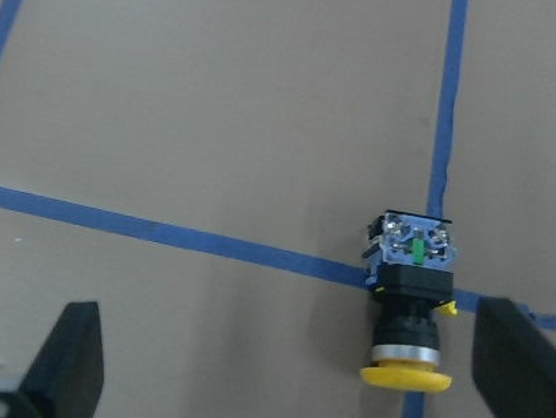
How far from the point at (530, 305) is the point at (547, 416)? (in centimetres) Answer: about 22.6 cm
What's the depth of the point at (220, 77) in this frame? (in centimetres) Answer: about 32.3 cm
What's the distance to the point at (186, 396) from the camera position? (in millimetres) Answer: about 281 mm
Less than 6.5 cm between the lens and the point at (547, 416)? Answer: nope
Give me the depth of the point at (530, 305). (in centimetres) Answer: about 32.6 cm
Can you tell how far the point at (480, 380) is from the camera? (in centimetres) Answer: about 14.6 cm
